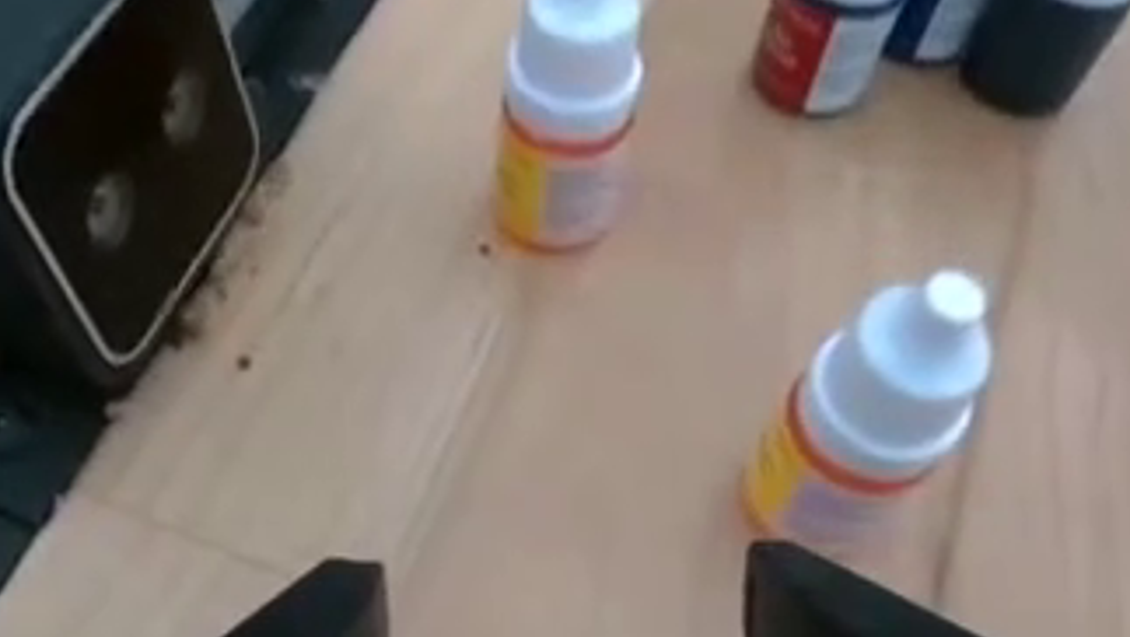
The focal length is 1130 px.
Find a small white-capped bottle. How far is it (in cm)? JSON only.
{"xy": [879, 407], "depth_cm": 12.1}
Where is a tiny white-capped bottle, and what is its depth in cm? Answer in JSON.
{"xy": [575, 50], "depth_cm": 14.2}
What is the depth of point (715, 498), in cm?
15.3
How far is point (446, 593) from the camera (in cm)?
14.6
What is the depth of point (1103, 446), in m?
0.16
